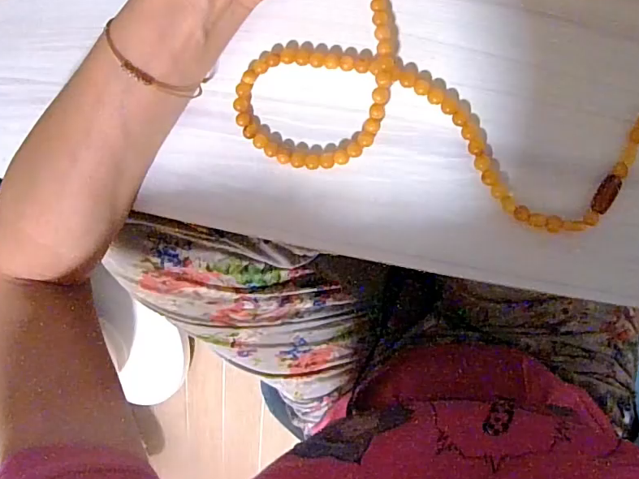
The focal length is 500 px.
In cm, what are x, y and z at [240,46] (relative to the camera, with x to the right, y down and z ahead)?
(-4.1, -9.7, 23.6)

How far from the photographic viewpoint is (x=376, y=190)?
231 millimetres

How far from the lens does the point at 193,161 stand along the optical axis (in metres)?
0.256

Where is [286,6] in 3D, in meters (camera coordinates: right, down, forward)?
(-0.018, -0.114, 0.227)

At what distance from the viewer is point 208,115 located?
249 millimetres

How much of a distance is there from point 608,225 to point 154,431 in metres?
1.530

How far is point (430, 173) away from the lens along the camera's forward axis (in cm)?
22.1

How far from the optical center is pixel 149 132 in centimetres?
23.5

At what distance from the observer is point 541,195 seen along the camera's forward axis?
0.207 metres

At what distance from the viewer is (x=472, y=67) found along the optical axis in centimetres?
20.7

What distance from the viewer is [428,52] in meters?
0.212

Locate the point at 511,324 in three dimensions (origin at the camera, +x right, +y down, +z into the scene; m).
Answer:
(0.173, 0.079, 0.425)

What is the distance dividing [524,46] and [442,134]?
0.184 ft

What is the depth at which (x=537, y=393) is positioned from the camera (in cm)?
40.3
